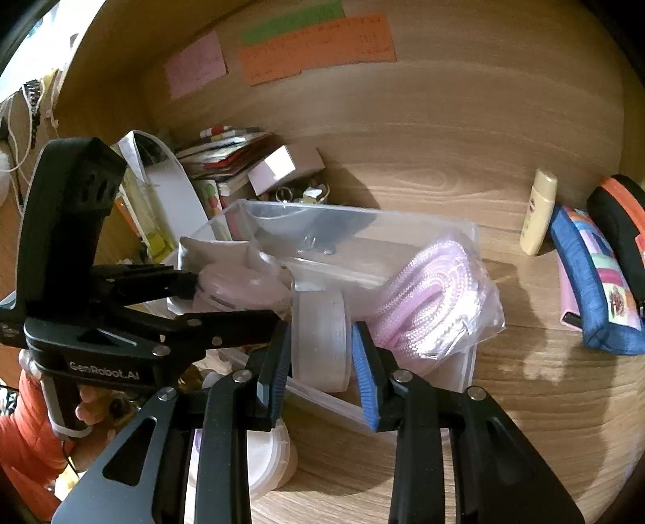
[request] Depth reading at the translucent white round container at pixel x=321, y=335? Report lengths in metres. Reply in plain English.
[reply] The photo places the translucent white round container at pixel x=321, y=335 at a depth of 0.130 metres.
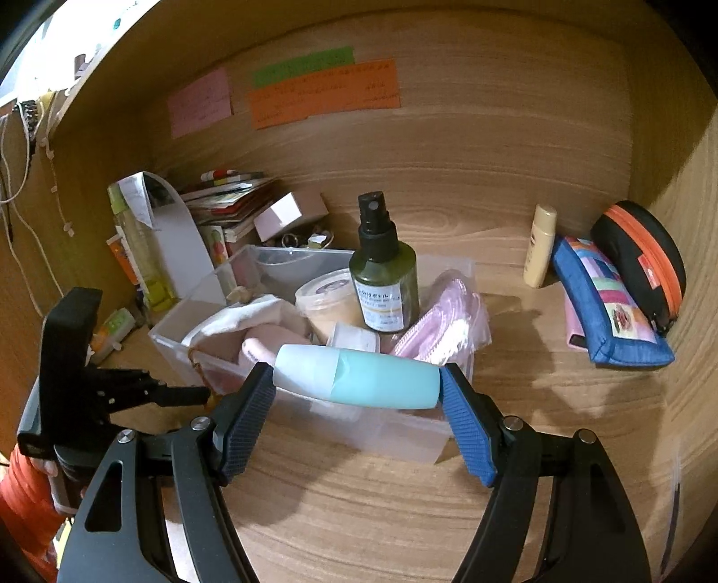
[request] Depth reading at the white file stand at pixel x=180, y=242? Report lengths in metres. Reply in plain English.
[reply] The photo places the white file stand at pixel x=180, y=242 at a depth of 0.320 metres.
